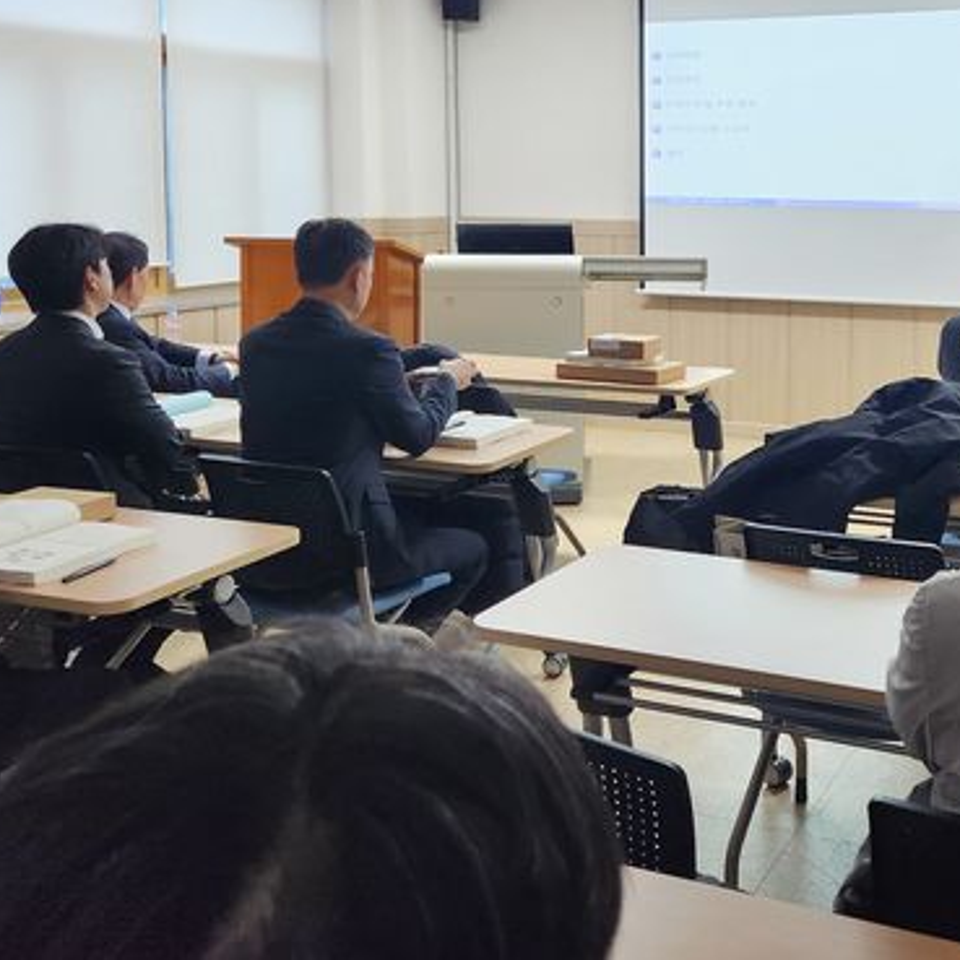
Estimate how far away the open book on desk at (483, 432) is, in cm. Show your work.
Edges: (437, 443), (529, 420)
Actual size ≈ 25.7 cm
Size in pixels = √((529 - 437)² + (443 - 420)²) = 95 px
Focal length ≈ 1490 px
Distance from the camera = focal length × actual size / size in pixels = 1490 × 25.7 / 95 = 403.1 cm
